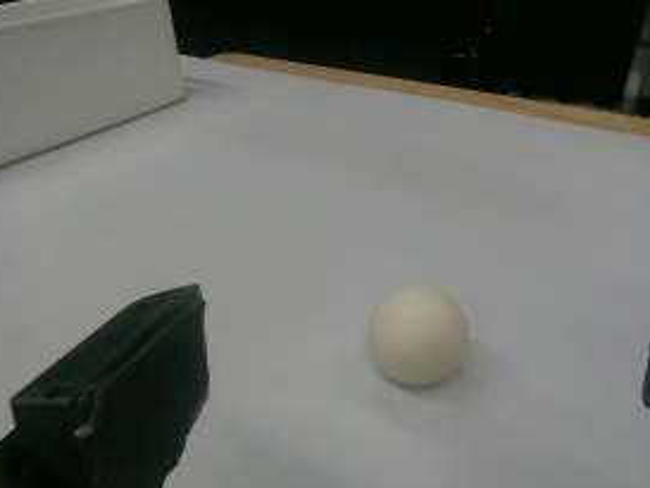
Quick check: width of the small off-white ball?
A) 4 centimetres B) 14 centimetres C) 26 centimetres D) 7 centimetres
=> A
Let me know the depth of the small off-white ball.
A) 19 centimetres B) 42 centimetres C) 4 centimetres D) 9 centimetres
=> A
